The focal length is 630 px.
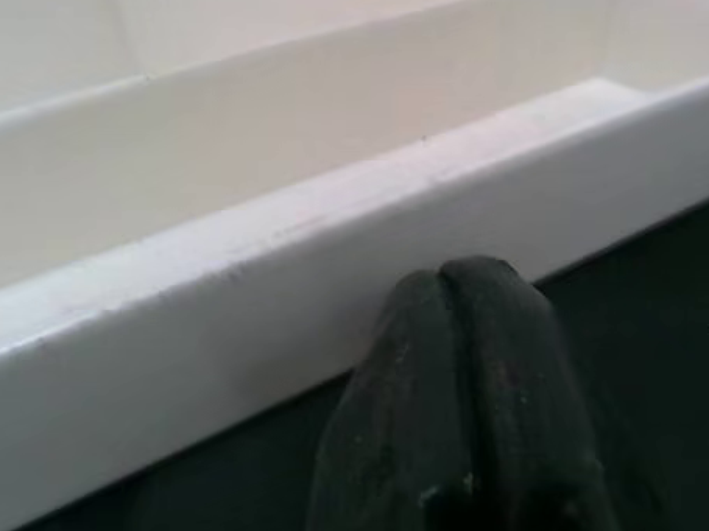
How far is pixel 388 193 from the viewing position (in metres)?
0.087

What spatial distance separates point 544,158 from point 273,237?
0.041 metres

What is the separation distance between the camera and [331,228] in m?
0.083

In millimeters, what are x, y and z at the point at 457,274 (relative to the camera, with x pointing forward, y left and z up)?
(80, -13, -1)

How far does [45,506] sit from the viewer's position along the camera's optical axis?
97 millimetres

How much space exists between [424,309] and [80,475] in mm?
58

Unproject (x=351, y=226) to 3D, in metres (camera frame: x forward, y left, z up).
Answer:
(0.084, 0.000, 0.005)

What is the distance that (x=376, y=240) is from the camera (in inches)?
3.44

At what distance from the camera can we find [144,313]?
0.258 ft

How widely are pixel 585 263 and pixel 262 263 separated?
2.74 inches

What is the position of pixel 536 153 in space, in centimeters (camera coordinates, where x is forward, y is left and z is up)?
(9.0, -2.7, 1.6)

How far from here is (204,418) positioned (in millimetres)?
99

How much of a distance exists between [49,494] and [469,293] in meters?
0.068

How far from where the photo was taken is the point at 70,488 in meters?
0.097

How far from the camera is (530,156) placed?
0.090 meters

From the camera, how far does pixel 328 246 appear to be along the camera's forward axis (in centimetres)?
8.4
